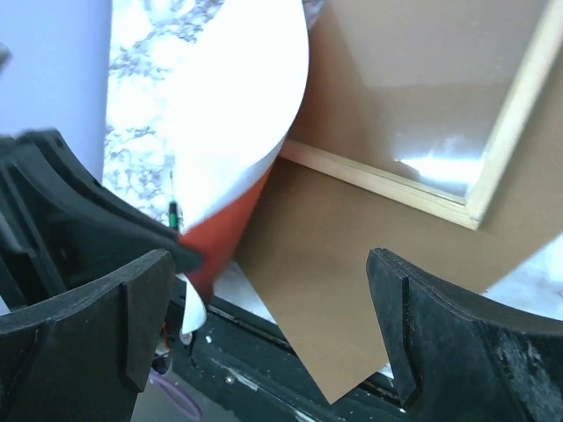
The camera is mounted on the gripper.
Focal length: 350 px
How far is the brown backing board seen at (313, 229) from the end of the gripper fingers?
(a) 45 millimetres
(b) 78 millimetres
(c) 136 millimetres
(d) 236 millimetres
d
